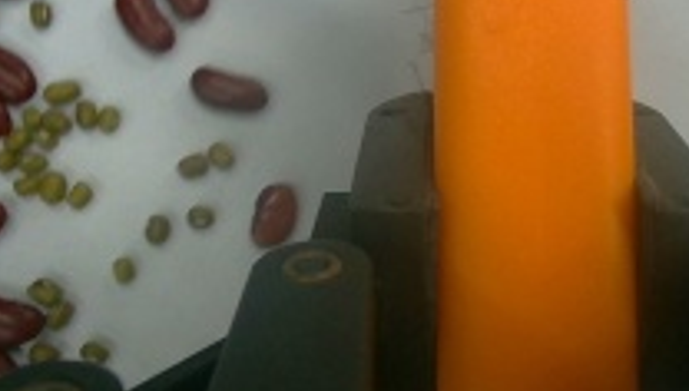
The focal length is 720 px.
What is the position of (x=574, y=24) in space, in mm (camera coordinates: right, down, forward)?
(22, -16, 66)

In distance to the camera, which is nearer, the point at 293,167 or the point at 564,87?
the point at 564,87

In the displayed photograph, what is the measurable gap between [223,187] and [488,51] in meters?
0.09

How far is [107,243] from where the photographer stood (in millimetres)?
147

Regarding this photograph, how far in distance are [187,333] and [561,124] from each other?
0.330 feet

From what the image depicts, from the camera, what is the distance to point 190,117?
0.497 ft

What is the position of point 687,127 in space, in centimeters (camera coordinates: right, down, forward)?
(8.3, -1.6, 16.3)

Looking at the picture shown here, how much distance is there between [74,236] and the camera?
147 millimetres

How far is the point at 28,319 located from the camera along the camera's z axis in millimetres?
142

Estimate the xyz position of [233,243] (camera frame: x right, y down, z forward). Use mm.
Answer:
(-21, 9, 150)

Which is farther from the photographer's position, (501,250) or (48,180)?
(48,180)

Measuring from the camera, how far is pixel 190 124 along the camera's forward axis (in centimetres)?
15.1

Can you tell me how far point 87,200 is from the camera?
0.15 m

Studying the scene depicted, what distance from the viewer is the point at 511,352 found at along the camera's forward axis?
6.7 centimetres

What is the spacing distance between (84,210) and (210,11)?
0.05 metres

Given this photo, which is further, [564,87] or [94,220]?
[94,220]

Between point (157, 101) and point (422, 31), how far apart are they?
0.189 ft

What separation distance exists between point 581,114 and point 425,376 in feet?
0.10

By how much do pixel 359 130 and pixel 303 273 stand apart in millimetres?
84

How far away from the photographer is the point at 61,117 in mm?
147

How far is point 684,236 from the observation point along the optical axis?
2.65 inches
